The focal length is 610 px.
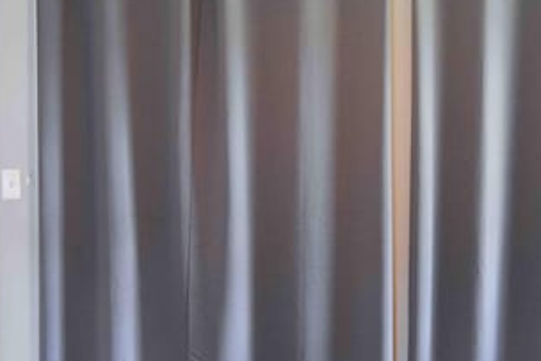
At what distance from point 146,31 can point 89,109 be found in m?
0.38

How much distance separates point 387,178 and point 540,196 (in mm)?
642

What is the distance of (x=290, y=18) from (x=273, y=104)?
0.34 meters

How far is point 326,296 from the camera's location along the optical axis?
2.45 meters

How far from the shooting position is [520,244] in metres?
2.55

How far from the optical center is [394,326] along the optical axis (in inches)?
99.1

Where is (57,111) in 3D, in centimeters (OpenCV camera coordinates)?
(-83, -27, 234)

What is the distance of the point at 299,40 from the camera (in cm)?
241

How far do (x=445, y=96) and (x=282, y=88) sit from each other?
661 mm

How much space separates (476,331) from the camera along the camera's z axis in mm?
2483

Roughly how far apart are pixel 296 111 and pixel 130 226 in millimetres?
798

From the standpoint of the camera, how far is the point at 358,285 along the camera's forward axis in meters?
2.45

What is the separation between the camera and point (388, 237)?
7.96ft

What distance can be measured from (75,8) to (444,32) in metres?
1.47

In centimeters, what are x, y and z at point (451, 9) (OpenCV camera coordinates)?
(72, -68, 249)

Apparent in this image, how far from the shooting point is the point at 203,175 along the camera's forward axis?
2.41 m

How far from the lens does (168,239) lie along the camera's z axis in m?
2.40

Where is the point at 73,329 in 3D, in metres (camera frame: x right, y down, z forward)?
(-0.80, 0.61, 2.39)
